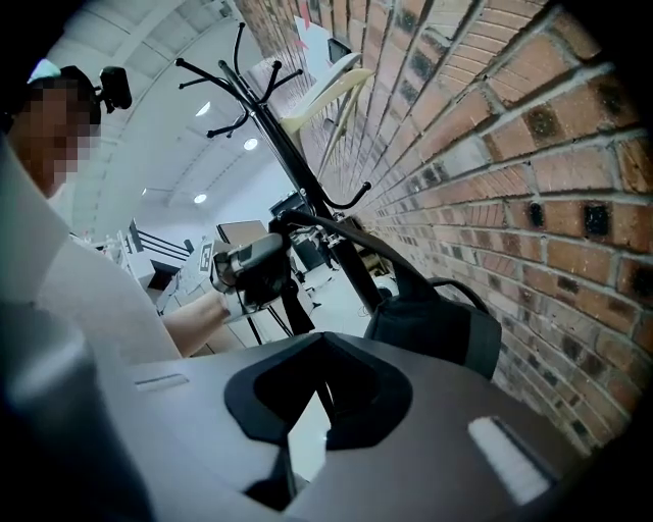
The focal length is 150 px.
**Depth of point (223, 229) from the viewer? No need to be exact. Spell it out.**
One hundred sixty-six centimetres

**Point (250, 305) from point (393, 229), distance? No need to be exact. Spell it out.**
Eighty-six centimetres

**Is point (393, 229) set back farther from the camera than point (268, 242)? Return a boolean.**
True

